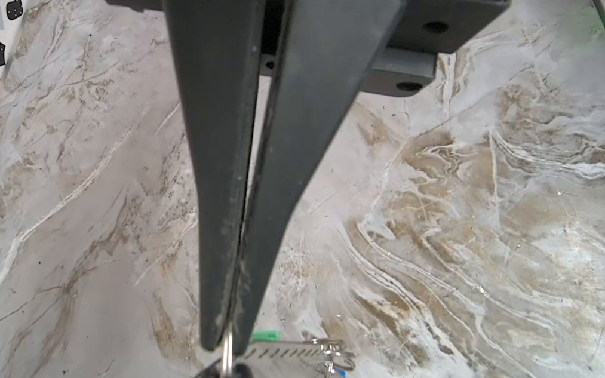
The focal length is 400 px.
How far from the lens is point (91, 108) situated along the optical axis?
1.528 ft

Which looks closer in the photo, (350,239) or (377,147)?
(350,239)

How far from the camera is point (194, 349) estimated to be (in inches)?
13.46

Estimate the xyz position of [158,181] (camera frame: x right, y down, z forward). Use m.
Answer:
(-0.156, -0.006, 0.409)

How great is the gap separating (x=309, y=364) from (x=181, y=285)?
0.426 ft

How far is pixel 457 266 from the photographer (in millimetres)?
339

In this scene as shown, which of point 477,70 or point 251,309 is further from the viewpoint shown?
point 477,70

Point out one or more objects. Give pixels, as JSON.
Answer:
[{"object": "green key", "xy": [263, 337]}]

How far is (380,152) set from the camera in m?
0.382

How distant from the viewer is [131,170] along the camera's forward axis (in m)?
0.420

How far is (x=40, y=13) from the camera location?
56.3cm

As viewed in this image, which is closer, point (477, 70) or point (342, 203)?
point (342, 203)

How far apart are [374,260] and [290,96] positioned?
0.288 meters

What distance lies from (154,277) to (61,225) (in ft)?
0.456

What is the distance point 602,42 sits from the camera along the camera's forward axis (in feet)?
1.279

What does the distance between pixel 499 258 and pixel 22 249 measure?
18.22 inches

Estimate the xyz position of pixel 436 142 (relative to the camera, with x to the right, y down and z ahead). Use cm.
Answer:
(11.1, -3.9, 37.9)

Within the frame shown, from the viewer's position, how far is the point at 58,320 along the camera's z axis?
0.368m
